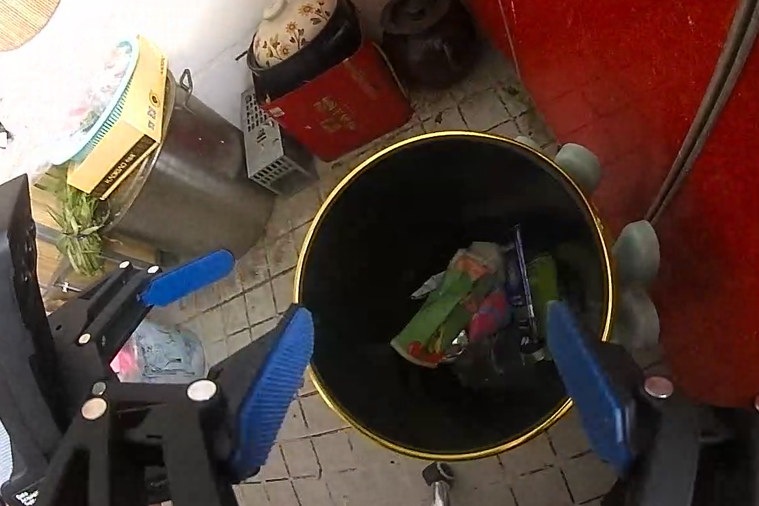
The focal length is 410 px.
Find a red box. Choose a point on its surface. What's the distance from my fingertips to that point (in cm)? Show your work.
Where the fingertips would meet: pixel (436, 321), depth: about 12.9 cm
Red box: pixel (351, 103), depth: about 82.0 cm
Ahead = object depth - fingertip depth = 82.0 - 12.9 = 69.1 cm
Right of the fingertips: about -17.3 cm
Down from the fingertips: about -25.9 cm
Distance = sqrt(ahead^2 + right^2 + down^2) = sqrt(69.1^2 + (-17.3)^2 + (-25.9)^2) = 75.8 cm
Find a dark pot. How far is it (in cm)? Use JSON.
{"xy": [428, 29], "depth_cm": 77.5}
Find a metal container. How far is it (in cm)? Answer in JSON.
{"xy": [191, 201], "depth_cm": 74.9}
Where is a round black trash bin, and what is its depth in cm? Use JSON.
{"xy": [391, 225], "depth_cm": 39.8}
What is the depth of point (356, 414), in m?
0.267
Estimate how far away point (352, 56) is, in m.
0.718
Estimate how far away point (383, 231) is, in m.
0.393
